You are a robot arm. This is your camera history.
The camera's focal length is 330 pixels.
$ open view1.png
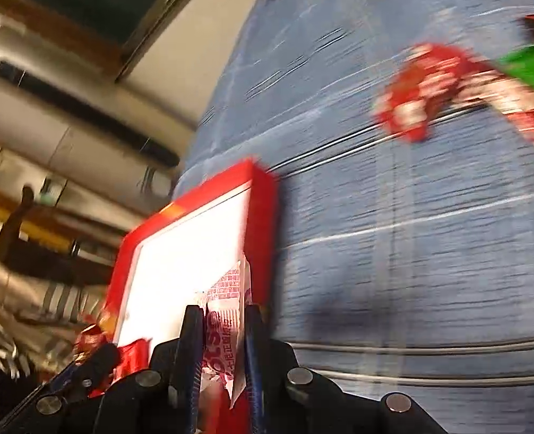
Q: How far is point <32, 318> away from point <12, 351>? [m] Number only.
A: 0.11
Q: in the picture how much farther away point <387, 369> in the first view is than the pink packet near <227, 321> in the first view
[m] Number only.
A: 0.03
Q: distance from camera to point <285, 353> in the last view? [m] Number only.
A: 0.09
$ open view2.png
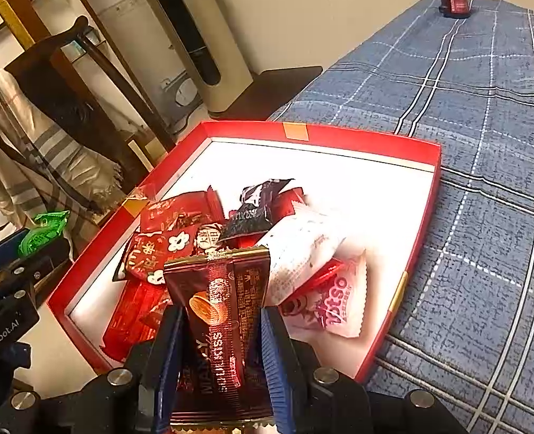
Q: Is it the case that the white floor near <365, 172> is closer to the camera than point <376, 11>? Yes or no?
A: Yes
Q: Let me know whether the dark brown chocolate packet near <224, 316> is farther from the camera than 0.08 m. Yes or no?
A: Yes
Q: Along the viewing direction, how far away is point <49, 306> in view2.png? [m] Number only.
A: 0.24
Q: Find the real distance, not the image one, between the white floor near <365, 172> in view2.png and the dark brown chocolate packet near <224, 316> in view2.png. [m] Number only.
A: 0.19
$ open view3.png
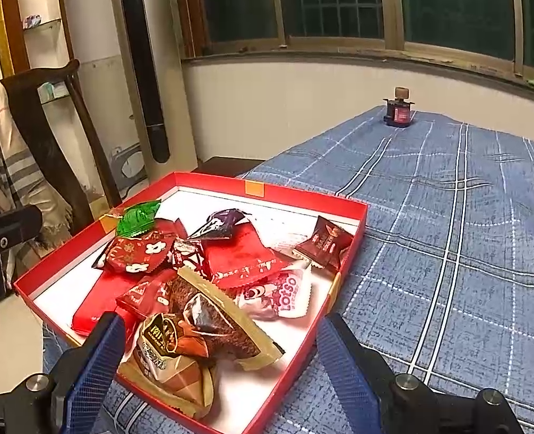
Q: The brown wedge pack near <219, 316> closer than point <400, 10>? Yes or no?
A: Yes
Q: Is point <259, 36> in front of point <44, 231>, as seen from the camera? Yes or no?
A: No
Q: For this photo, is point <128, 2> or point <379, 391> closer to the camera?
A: point <379, 391>
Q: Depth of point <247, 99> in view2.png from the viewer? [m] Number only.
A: 1.07
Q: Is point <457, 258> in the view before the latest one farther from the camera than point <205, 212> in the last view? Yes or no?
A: No
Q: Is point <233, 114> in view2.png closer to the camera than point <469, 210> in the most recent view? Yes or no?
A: No
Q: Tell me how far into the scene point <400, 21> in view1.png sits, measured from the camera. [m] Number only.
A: 0.24
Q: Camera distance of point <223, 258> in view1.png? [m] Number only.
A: 0.27
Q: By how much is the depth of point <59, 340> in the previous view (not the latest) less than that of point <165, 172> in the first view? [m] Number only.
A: 0.86
